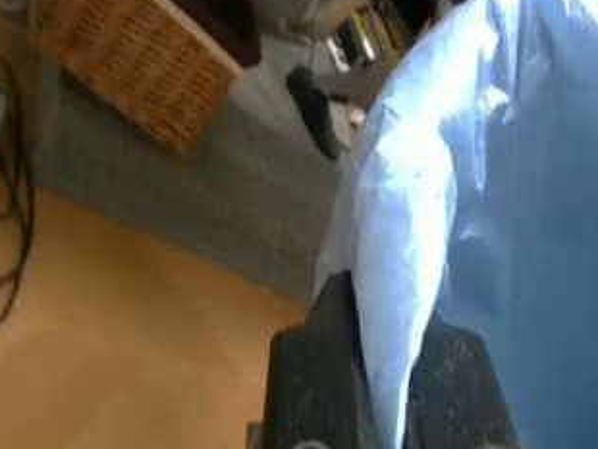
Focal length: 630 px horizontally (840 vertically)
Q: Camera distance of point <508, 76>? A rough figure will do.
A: 0.14 m.
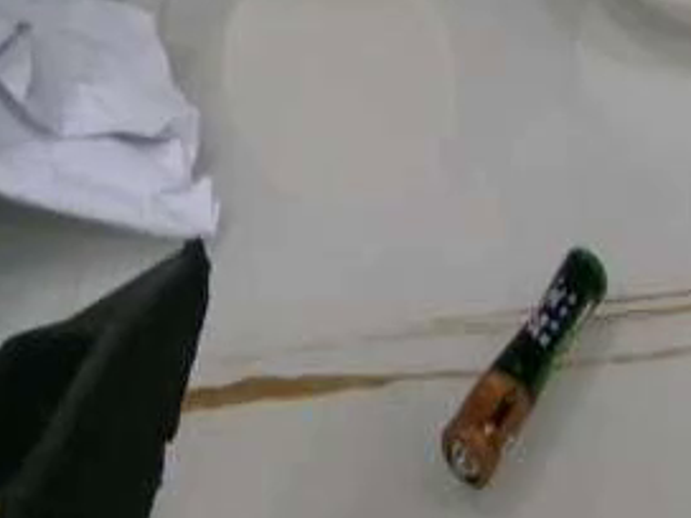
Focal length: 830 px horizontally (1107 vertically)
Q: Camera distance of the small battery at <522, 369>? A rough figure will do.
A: 0.14 m.
